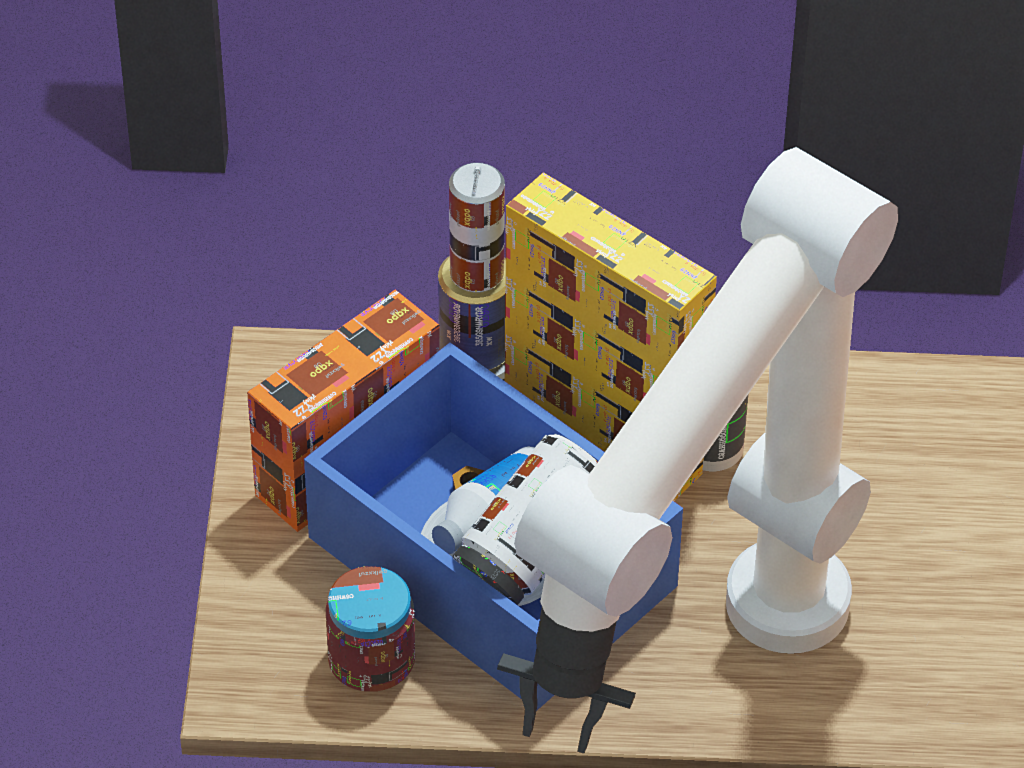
What depth would a depth sensor at the camera report for the point at column 252, row 285? No need to be exact. around 4.9 metres
How far is the box located at column 592, row 309 away from the jar located at column 370, row 629? No need to be exact. around 0.4 metres
Which has the lower depth value, the box located at column 592, row 309 or the point at column 151, row 552? the box located at column 592, row 309
Taking 8 metres as the threshold, is the jar located at column 370, row 629 beyond it from the camera? nope
Need depth of the point at column 1021, row 76 from the camera. No need to be exact. around 4.6 metres
What's the distance from my viewpoint to the can located at column 476, row 228? No need to be exact. around 3.5 metres
From the camera, how far is the point at column 829, row 317? No need to be exact. around 3.1 metres
How far from the camera would you say the point at column 398, row 502 is? No need to be exact. around 3.5 metres
